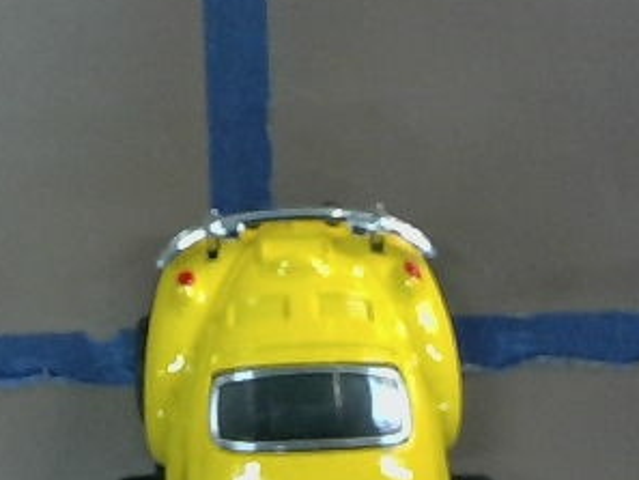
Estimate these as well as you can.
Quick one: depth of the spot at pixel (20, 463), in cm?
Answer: roughly 16.6 centimeters
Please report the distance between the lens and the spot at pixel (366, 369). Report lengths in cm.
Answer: roughly 13.9 centimeters
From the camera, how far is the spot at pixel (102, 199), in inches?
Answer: roughly 6.2 inches
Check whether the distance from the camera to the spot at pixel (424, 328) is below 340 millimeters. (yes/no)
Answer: yes
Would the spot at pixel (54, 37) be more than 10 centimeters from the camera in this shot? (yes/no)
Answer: yes
